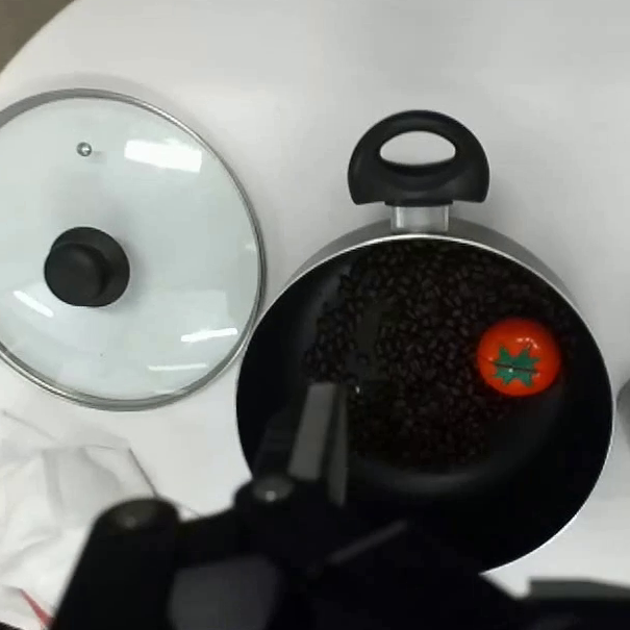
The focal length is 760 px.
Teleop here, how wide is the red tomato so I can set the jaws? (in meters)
About 0.061 metres.
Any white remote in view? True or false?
false
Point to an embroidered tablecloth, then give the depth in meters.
I don't see any embroidered tablecloth in this image.
